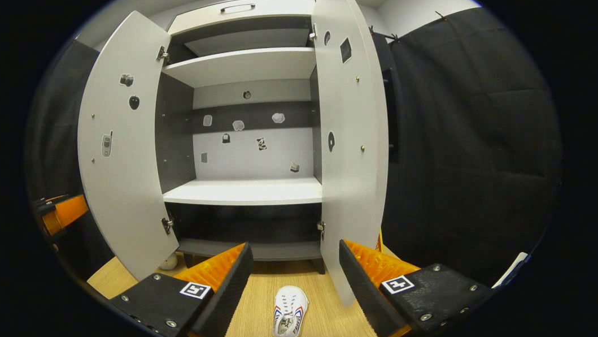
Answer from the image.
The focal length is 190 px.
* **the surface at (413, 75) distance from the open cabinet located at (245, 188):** 46.4 inches.
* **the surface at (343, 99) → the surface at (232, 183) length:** 20.5 inches.
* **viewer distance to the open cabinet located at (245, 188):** 21.8 inches.
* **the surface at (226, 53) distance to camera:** 15.8 inches.
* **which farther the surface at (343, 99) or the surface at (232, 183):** The surface at (232, 183).
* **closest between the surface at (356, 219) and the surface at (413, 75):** The surface at (356, 219).
